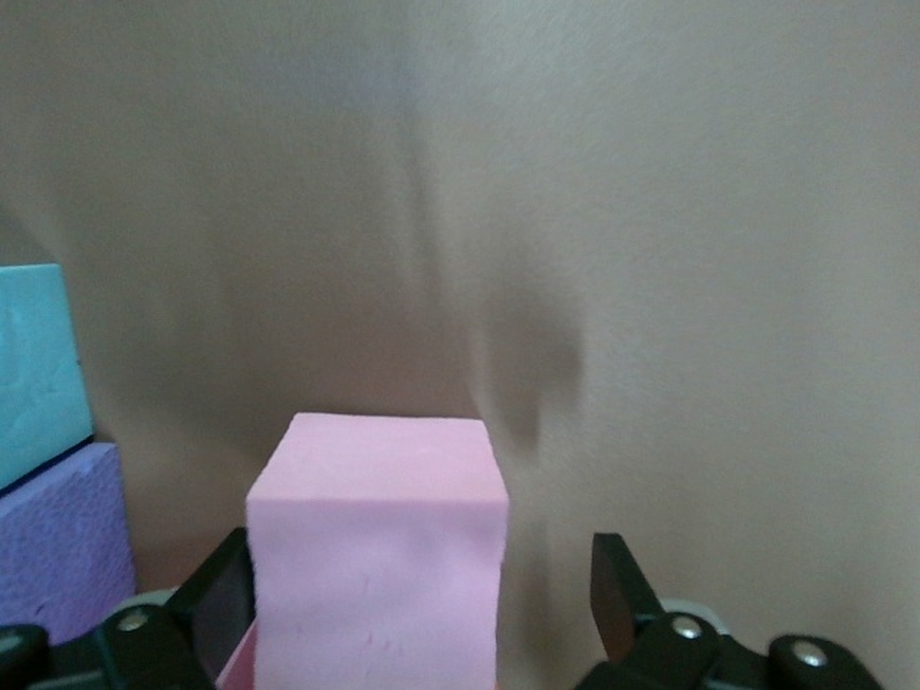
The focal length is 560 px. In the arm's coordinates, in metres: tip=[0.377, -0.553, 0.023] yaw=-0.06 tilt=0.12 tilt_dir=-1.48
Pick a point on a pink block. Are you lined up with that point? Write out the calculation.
Pink block: at (380, 562)
Spot straight below the gripper: (429, 561)
Gap right in the image: about -0.010 m
Gap up in the image: about 0.017 m
Image right, in the arm's axes = (cos(yaw), sin(yaw)) = (cos(-0.06), sin(-0.06)) = (0.998, -0.060)
Image up, in the arm's axes = (-sin(yaw), cos(yaw)) = (0.060, 0.998)
Move = gap right * image right + gap up * image up = -0.010 * (0.998, -0.060) + 0.017 * (0.060, 0.998) = (-0.009, 0.018) m
Target = tip + move = (0.377, -0.553) + (-0.009, 0.018) = (0.368, -0.535) m
Length of the move = sqrt((-0.009)^2 + 0.018^2) = 0.02012 m
Lined up (within 0.02 m)? 0.02012 >= 0.02, so no
